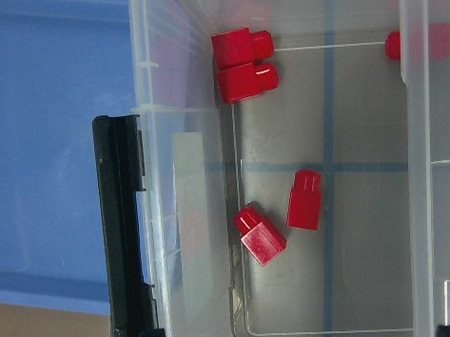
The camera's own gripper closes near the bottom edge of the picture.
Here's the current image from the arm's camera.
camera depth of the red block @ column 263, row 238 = 439 millimetres
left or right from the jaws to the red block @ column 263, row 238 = Left
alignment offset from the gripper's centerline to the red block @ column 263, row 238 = 16 millimetres left, 34 millimetres down
